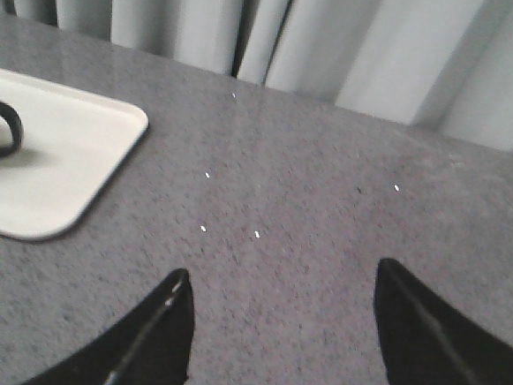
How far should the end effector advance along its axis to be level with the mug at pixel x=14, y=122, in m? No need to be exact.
The mug at pixel x=14, y=122: 0.29 meters.

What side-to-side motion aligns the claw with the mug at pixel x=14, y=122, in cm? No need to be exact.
Maybe 24 centimeters left.

